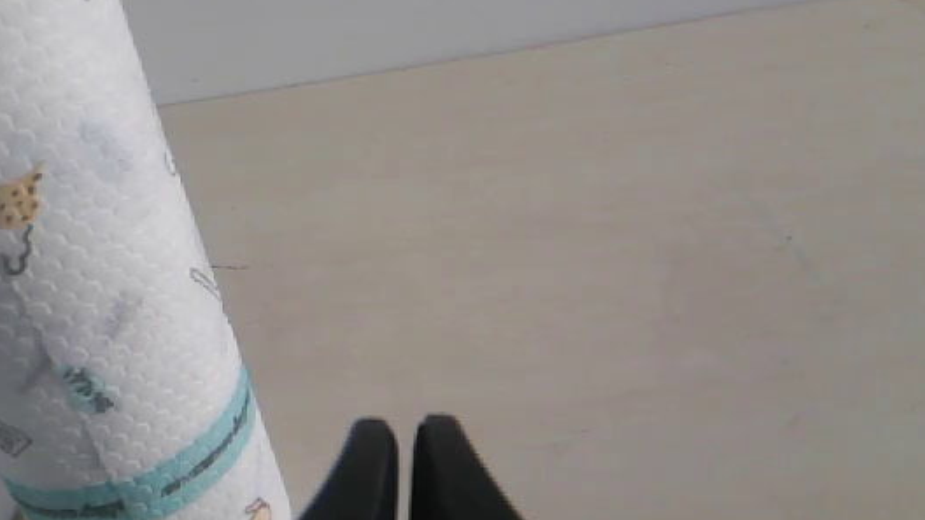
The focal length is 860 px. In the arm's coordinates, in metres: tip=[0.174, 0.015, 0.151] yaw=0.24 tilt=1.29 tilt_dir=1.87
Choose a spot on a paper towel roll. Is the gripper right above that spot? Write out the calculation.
Paper towel roll: pixel (21, 207)
Going straight down, the gripper lands: below the image
Offset right in the image: about -0.095 m
Offset up in the image: about 0.096 m
Image right, in the arm's axes = (cos(yaw), sin(yaw)) = (cos(0.24), sin(0.24)) = (0.971, 0.238)
Image up, in the arm's axes = (-sin(yaw), cos(yaw)) = (-0.238, 0.971)
Move = offset right * image right + offset up * image up = -0.095 * (0.971, 0.238) + 0.096 * (-0.238, 0.971) = (-0.115, 0.071) m
Goal = tip + move = (0.174, 0.015) + (-0.115, 0.071) = (0.059, 0.086) m
Distance to move = sqrt((-0.115)^2 + 0.071^2) = 0.135 m
Lined up (within 0.02 m)? 0.135 >= 0.02, so no
